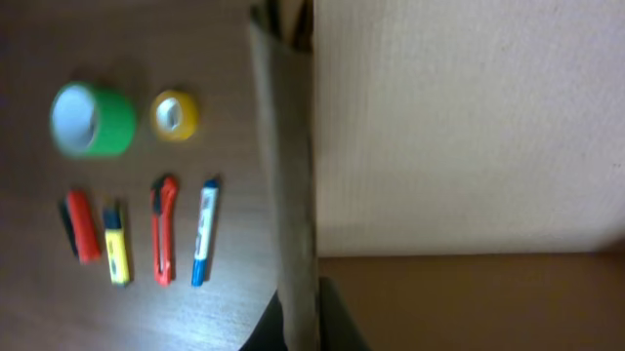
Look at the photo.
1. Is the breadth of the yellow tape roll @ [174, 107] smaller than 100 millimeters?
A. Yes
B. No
A.
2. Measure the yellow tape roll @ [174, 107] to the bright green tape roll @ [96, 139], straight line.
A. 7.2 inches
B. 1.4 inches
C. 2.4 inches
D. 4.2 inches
D.
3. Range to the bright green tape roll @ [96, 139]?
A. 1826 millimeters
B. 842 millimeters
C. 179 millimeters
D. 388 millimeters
D.
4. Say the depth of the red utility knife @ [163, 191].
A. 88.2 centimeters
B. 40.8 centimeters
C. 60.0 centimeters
B.
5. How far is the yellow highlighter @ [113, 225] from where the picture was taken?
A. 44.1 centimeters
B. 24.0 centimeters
A.
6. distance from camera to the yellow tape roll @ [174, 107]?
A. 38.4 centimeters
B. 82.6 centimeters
A.
